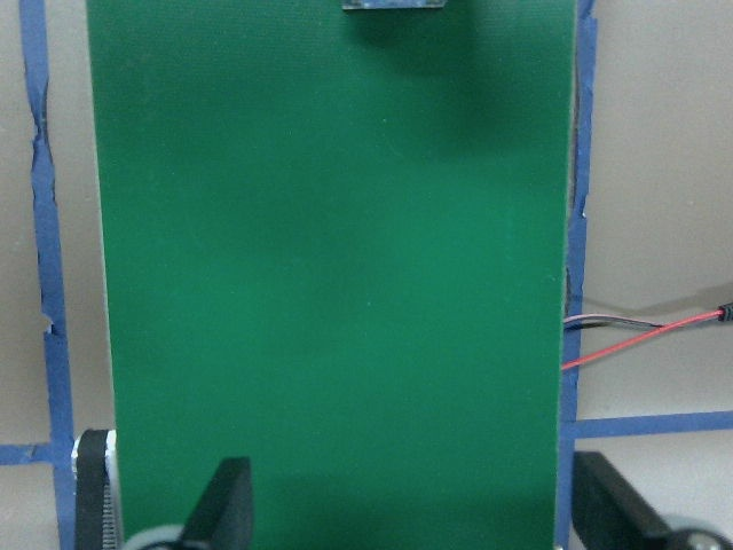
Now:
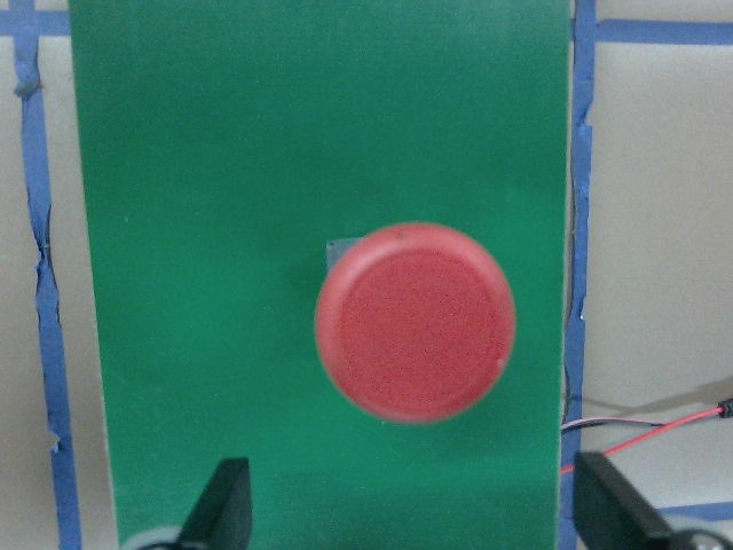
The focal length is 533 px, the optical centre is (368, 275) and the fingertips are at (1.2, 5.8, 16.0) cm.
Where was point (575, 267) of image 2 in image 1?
[578, 163]
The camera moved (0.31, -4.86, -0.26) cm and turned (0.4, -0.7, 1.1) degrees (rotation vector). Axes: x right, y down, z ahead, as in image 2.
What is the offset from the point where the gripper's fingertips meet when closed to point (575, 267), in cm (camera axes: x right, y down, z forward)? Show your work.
In image 1: (578, 163)
Lens distortion: small
With the camera's turn undone = (578, 163) rotated by (-0.4, 0.7, -1.1) degrees = (583, 162)
Disparity in y = 162 - 267 = -105 px
Pixels from centre = 162 - 275 = -113 px
Depth = (focal length * move down - pixels from centre * move ahead) / disparity = (533 * (-4.86) - (-113) * (-0.26)) / (-105) = (-2590.38 - 29.38) / (-105) = -2619.76 / (-105) = 25.0 cm
Right of the camera = (x - centre x) * depth / focal length = (575 - 368) * 25.0 / 533 = 9.7 cm
Down from the camera = (y - centre y) * depth / focal length = (267 - 275) * 25.0 / 533 = -0.4 cm
From the fingertips = (right, down, depth) - fingertips = (9.7, -0.4, 25.0) - (1.2, 5.8, 16.0) = (8.5, -6.2, 9.0) cm
Between the fingers? no
